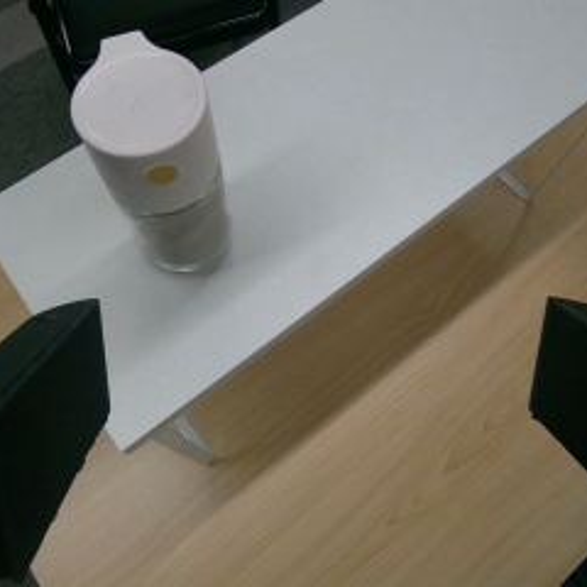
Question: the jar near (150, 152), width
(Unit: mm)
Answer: 62 mm

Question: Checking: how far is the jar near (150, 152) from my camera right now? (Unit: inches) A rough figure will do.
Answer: 10 in

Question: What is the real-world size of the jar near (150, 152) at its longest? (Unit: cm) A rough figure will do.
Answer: 14 cm

